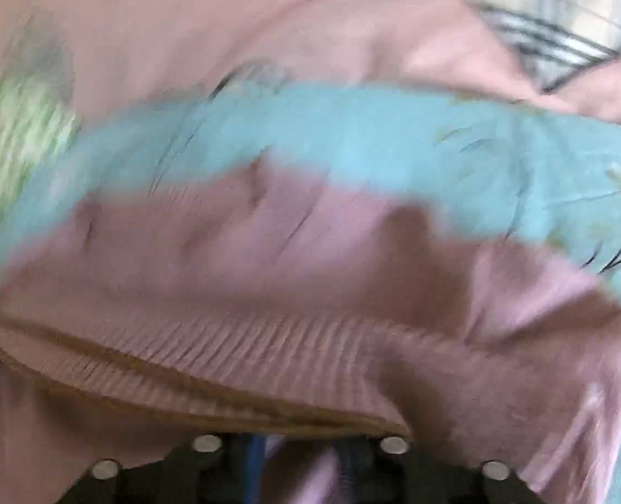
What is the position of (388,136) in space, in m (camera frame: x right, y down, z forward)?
(0.048, -0.073, 0.198)

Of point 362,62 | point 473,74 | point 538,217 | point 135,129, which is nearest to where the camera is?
point 538,217

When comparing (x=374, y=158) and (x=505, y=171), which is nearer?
(x=505, y=171)

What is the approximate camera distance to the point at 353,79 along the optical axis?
247 millimetres

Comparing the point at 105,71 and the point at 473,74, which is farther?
the point at 105,71

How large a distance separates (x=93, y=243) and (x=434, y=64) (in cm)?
27.6

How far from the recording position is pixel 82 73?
30.1cm

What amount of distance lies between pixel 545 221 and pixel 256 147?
18.0 centimetres

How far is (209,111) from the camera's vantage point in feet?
0.899

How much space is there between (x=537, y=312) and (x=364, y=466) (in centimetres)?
8.6

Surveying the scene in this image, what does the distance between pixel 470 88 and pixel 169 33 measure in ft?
0.838

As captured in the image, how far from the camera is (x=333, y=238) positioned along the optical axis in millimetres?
158

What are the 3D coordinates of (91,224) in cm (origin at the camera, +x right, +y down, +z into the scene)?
(-16.5, -2.6, 21.9)

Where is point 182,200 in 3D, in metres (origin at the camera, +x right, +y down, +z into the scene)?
(-0.082, -0.035, 0.208)

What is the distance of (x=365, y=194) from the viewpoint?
17.3 centimetres

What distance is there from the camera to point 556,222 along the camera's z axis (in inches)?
5.36

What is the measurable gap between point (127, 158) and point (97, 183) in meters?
0.036

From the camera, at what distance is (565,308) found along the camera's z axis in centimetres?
10.3

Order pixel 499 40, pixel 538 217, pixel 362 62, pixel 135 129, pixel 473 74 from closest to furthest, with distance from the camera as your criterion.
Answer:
pixel 538 217 → pixel 499 40 → pixel 473 74 → pixel 362 62 → pixel 135 129

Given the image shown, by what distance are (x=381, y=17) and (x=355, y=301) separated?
202 mm

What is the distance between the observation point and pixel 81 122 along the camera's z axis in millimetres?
355

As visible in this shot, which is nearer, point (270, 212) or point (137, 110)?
point (270, 212)

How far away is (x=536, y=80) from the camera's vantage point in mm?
184
